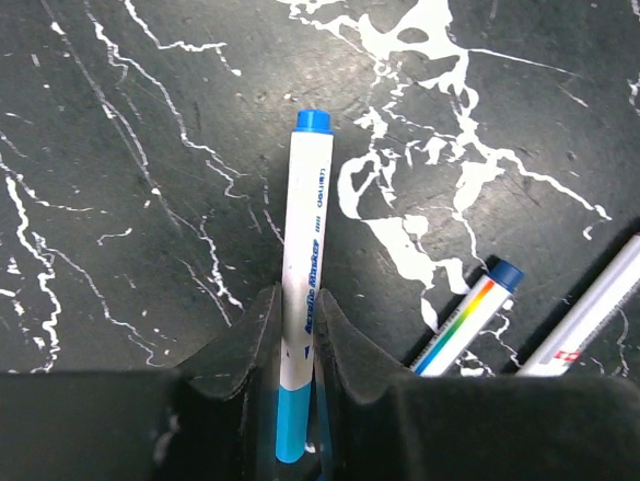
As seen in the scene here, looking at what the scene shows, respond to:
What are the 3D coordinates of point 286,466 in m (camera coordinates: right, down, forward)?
(-0.013, 0.088, 0.165)

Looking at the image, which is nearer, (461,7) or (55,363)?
(461,7)

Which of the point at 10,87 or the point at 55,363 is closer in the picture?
the point at 10,87

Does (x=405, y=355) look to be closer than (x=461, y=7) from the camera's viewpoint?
No

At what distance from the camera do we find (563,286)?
0.494 ft

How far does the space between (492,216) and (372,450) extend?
4.62 inches

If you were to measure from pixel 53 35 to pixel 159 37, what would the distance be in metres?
0.035

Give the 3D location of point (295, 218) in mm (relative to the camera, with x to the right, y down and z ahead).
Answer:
(-8, -7, 135)

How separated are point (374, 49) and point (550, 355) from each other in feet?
0.378

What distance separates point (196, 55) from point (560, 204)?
12.8 centimetres

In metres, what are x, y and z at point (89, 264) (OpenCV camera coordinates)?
(-0.082, 0.009, 0.149)

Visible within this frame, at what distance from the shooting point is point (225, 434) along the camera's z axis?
0.164 ft

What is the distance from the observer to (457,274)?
149mm

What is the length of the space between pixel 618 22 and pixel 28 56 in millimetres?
185

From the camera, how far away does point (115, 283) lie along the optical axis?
15.0cm

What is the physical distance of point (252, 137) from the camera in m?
0.140

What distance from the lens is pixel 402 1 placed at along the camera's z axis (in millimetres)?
132

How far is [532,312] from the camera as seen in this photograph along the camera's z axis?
15.2 centimetres

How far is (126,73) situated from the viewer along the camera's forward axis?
13.6 cm

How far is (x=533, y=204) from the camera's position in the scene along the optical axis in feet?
0.474

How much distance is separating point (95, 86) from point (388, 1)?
3.81 inches
